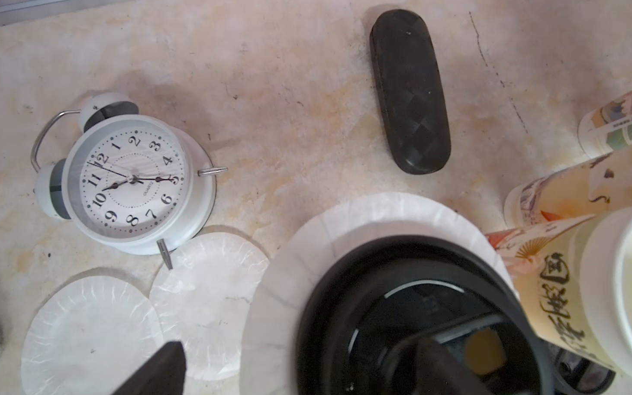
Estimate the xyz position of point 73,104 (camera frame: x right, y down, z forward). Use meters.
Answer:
(-0.247, -0.088, 0.280)

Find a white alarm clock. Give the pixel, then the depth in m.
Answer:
(130, 182), 0.231 m

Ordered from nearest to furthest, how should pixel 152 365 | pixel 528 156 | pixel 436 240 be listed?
pixel 152 365 → pixel 436 240 → pixel 528 156

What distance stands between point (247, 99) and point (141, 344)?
0.239 metres

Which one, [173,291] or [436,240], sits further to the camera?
[173,291]

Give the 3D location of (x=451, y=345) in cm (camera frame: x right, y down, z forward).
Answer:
(4.4, 4.6, 10.1)

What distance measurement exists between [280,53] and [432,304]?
28.9cm

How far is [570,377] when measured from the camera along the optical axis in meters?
0.278

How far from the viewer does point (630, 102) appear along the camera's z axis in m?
0.287

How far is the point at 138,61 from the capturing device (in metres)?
0.294

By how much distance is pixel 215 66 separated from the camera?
0.303 m

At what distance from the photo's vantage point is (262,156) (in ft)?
0.966

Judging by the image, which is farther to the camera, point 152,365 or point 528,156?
point 528,156

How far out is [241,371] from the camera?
10.0 centimetres

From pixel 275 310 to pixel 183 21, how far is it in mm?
323

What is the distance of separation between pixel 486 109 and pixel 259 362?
1.112ft

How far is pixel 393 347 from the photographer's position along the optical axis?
9.7cm

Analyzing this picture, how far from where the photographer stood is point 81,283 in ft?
0.826
